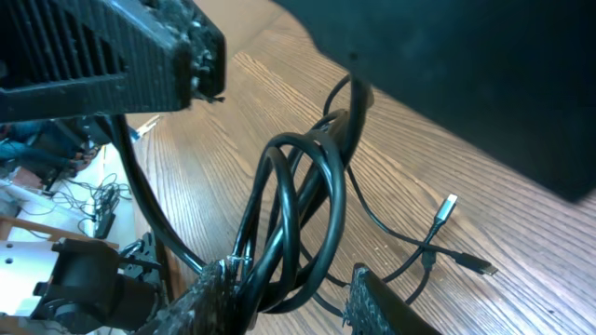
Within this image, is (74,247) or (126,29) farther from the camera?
(74,247)

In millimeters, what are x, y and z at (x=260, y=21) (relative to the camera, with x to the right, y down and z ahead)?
(-100, -408, 851)

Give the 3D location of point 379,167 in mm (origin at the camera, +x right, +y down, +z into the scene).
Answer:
(112, 2, 403)

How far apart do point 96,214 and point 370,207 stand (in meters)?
2.726

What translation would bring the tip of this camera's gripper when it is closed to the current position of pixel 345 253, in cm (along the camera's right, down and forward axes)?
(6.0, 6.9, 26.2)

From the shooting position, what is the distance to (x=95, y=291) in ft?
1.086

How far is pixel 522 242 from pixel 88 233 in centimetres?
279.9

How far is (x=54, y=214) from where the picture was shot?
2.728 meters

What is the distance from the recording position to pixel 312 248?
0.383 meters

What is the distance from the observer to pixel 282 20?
0.823 m

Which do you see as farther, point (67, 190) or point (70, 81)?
point (67, 190)

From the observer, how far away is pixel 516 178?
12.27 inches

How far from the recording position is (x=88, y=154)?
10.696 ft

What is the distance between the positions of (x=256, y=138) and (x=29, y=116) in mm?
488

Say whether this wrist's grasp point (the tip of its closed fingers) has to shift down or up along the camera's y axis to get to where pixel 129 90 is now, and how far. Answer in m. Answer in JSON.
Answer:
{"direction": "up", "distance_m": 0.052}

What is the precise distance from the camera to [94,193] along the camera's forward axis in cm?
270.8

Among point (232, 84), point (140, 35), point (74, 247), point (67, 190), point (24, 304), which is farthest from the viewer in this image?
point (67, 190)

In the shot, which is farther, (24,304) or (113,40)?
(24,304)

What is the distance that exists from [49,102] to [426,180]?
35.8 cm

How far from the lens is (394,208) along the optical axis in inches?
14.16

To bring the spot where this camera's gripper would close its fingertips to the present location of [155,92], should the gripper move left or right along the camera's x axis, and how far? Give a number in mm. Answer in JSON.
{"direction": "left", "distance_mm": 31}

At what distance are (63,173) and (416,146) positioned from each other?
154.16 inches

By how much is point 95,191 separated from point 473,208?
10.326ft

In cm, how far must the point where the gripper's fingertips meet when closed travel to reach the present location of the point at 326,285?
27.5

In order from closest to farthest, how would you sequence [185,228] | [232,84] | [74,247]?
[74,247] < [185,228] < [232,84]

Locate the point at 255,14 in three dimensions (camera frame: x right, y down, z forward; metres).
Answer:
(-0.110, -0.420, 0.834)

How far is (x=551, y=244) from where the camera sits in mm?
268
